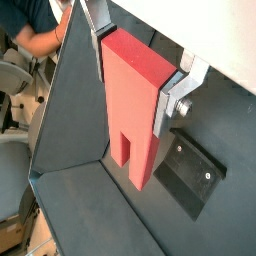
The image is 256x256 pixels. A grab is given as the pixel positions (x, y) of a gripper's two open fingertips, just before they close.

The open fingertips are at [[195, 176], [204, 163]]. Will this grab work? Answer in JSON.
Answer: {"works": false, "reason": "misses"}

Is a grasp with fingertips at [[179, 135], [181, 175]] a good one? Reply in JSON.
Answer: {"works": false, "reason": "finger_hits_object"}

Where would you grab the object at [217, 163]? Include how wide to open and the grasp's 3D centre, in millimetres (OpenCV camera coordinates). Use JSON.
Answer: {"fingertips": [[195, 156], [203, 142]], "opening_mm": 29, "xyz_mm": [161, 35, 338]}

